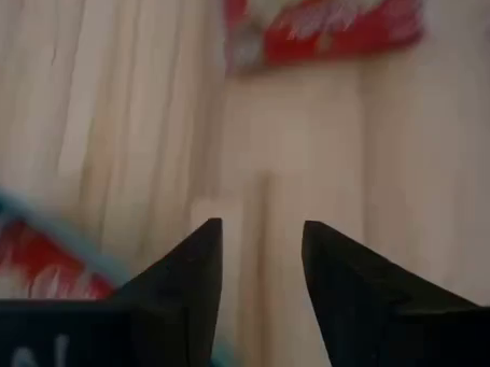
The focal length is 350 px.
**Question:** left shift needed to align gripper with the red popcorn bag at pixel (x=296, y=20)?
A) No B) Yes
**Answer:** A)

**Question:** I need the approach-axis distance from the fingertips to the red popcorn bag at pixel (x=296, y=20).
A) 4.0 inches B) 8.8 inches C) 19.2 inches D) 41.7 inches
**Answer:** B)

**Question:** As the gripper's camera sees it, which way, up or down, to aim at the red popcorn bag at pixel (x=296, y=20)?
A) up B) down
**Answer:** A)

